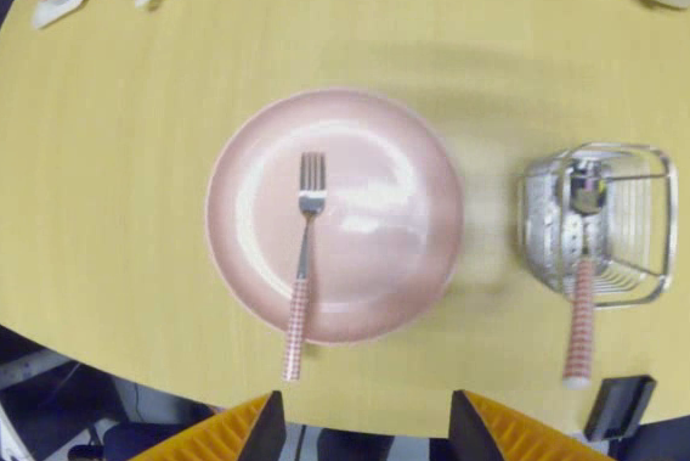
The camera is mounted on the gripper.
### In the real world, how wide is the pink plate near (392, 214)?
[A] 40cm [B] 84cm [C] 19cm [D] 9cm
[C] 19cm

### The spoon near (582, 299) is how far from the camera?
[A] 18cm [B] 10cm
[A] 18cm

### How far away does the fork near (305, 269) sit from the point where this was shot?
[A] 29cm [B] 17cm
[A] 29cm

